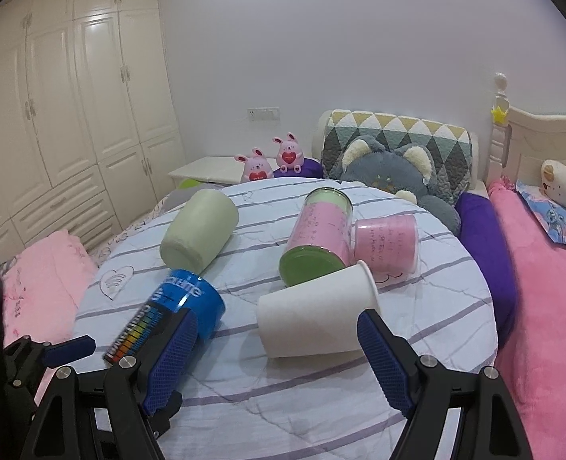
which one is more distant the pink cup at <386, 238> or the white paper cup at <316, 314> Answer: the pink cup
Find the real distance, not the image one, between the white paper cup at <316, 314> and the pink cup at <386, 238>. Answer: 12.6 centimeters
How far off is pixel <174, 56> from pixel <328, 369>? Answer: 222.4 centimeters
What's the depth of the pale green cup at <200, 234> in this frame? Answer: 28.0 centimeters
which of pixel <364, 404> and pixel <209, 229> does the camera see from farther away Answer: pixel <209, 229>
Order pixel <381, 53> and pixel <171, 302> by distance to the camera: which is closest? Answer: pixel <171, 302>
